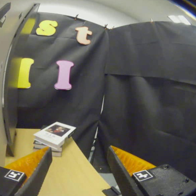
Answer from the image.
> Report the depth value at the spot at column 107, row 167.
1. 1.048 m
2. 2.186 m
1
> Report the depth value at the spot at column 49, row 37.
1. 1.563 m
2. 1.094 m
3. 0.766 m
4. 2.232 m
3
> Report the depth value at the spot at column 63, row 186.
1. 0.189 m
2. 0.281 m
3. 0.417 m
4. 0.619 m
2
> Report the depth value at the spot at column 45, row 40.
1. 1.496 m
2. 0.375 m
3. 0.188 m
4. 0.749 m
4
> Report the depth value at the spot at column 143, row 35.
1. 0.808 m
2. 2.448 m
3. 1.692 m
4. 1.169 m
1
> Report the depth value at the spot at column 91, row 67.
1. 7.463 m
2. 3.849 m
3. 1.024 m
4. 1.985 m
3
